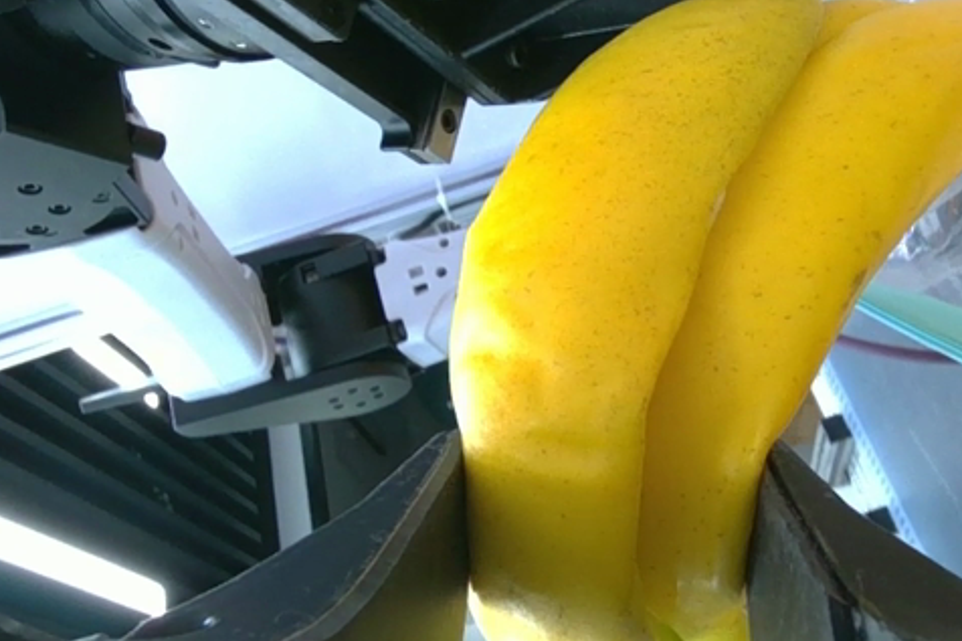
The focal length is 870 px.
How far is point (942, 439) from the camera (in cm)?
68.5
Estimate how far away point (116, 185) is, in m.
0.277
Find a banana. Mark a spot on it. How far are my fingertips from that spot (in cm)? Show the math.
Where the fingertips would meet: pixel (601, 437), depth ≈ 14.9 cm
Banana: pixel (924, 81), depth ≈ 12.5 cm
Forward = object depth − fingertip depth = 12.5 − 14.9 = -2.4 cm
Right of the fingertips ≈ 4.7 cm
Down from the fingertips ≈ -5.4 cm
Straight-line distance = √(forward² + right² + down²) = √((-2.4)² + 4.7² + (-5.4)²) = 7.6 cm
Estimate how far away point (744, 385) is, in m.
0.120
